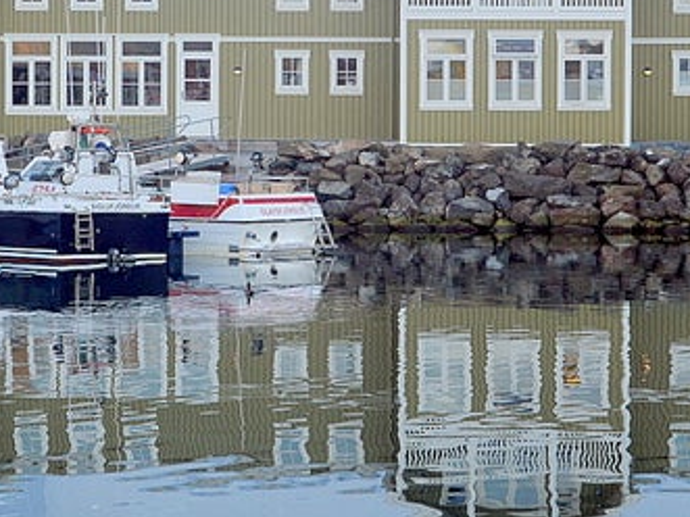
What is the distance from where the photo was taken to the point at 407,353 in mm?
26420

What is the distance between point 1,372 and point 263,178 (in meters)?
25.5

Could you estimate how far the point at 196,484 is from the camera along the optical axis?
681 inches

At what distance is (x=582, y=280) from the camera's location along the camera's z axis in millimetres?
37749

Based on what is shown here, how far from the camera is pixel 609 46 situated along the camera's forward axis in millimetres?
51839

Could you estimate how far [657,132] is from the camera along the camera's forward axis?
176 ft

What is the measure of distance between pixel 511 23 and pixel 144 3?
370 inches

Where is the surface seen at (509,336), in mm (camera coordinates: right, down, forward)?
(2194, 1041, 28431)

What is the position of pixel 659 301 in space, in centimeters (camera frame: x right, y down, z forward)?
(497, 67, 3369)

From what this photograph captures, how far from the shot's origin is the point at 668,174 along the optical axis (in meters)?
50.7

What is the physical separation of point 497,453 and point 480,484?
5.10 ft

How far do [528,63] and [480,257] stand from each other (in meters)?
10.3

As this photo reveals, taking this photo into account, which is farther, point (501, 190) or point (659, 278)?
point (501, 190)

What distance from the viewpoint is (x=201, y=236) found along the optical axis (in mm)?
44160

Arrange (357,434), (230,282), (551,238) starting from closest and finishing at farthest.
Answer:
1. (357,434)
2. (230,282)
3. (551,238)

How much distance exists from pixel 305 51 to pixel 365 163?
4.06m

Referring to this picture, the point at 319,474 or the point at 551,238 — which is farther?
the point at 551,238

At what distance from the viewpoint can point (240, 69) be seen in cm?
5371

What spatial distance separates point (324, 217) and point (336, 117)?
25.7ft

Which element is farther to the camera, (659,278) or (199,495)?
(659,278)

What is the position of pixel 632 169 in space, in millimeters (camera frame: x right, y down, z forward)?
(6880, -2119, 50997)

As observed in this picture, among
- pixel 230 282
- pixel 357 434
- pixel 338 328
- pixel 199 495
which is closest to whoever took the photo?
pixel 199 495

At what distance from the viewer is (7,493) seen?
16887mm
